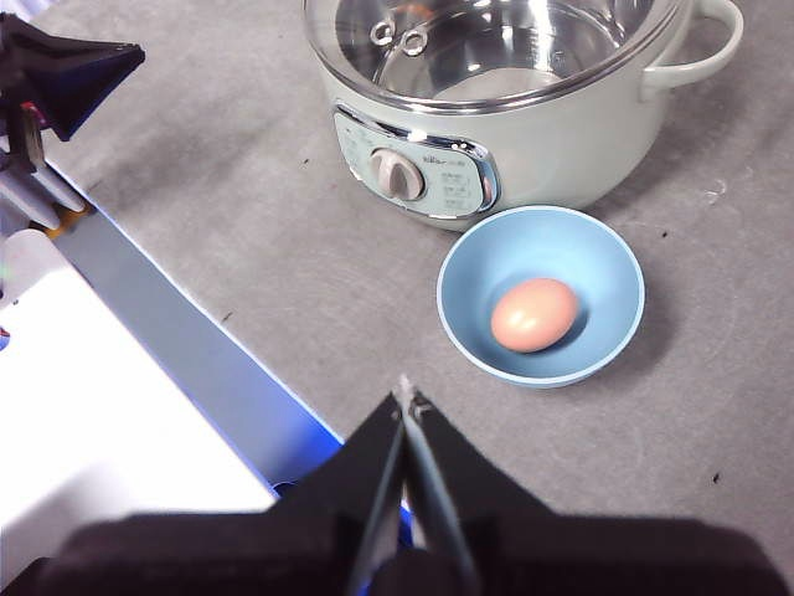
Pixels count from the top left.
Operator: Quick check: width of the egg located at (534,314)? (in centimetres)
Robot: 5.7
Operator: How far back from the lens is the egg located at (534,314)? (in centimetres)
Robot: 34.1
